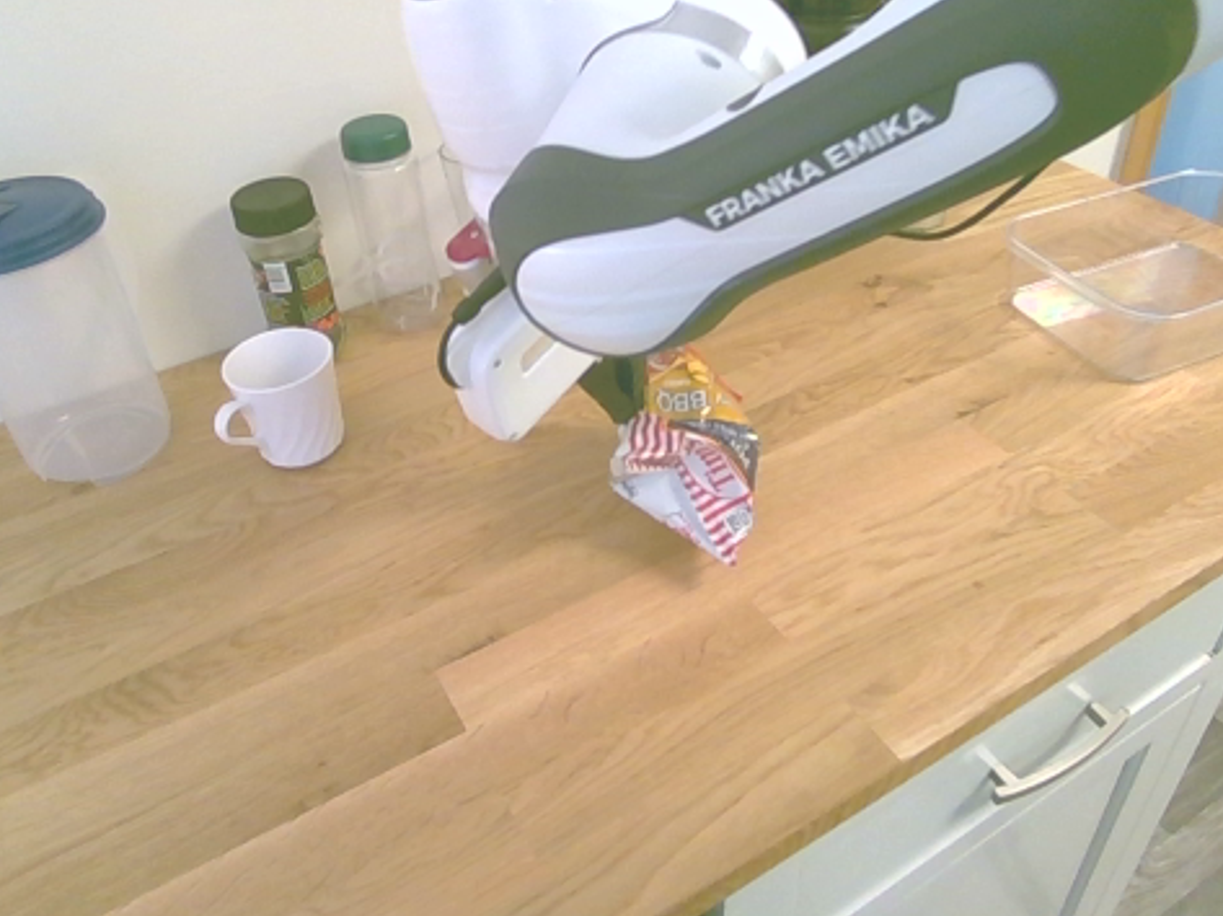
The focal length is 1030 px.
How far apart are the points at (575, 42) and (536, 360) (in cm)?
18.7
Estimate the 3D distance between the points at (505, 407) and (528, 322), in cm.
5.1
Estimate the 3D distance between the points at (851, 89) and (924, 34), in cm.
2.5
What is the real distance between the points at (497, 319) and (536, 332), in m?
0.025
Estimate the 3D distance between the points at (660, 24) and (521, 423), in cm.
24.4
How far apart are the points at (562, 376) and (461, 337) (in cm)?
7.8
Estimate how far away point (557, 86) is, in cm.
45.0
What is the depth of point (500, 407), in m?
0.560
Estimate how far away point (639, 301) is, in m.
0.379
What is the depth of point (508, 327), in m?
0.539
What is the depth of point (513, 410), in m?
0.570
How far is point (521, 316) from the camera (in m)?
0.542
